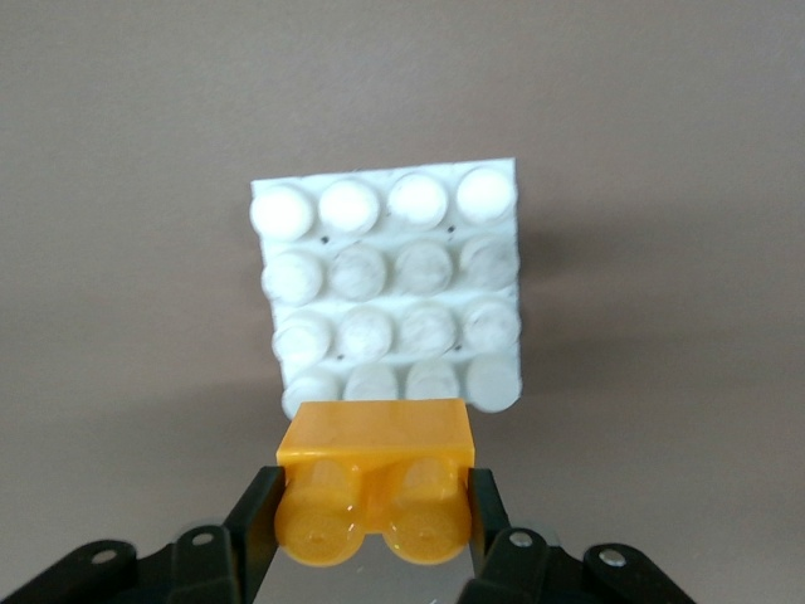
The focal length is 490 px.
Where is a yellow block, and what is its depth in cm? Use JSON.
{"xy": [374, 476], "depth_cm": 15.2}
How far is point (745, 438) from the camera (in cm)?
28.4
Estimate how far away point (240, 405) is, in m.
0.279
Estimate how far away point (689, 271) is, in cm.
25.4
